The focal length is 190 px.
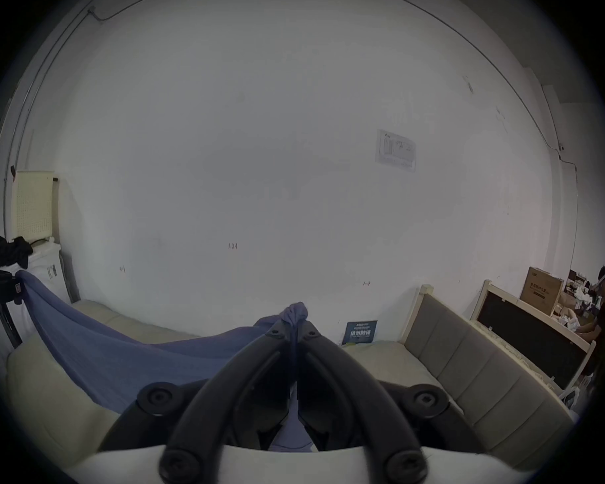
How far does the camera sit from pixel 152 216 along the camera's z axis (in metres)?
0.650

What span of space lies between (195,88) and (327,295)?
1122 millimetres

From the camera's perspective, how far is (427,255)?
854 millimetres

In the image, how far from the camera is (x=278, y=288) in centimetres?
78.2

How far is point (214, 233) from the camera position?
2.305 ft

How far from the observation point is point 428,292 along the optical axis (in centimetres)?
80.0

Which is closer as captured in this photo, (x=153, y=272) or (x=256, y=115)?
(x=256, y=115)

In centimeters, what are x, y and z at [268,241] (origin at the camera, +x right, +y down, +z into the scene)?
(-13.6, -0.4, 73.8)

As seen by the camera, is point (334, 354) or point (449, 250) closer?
point (334, 354)

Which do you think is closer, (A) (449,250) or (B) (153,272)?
(B) (153,272)

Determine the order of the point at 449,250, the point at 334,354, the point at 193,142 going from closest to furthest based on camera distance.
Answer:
the point at 334,354 < the point at 193,142 < the point at 449,250

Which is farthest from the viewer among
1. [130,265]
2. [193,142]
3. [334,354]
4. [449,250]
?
[449,250]

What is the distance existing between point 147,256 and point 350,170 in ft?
3.217

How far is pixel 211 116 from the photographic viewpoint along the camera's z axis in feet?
1.980

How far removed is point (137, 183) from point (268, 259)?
2.324ft

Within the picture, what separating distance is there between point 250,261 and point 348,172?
1.771 feet

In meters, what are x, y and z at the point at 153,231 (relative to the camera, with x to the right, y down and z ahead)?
(-0.656, -0.045, 0.662)

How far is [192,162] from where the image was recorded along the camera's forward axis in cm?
63.4

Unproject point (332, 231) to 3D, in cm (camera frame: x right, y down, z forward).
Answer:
(12.1, -4.3, 76.4)

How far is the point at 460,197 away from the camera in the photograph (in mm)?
821

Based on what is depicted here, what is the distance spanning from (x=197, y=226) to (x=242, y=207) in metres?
0.208

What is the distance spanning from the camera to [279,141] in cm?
66.5

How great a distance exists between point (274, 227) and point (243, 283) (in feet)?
0.886
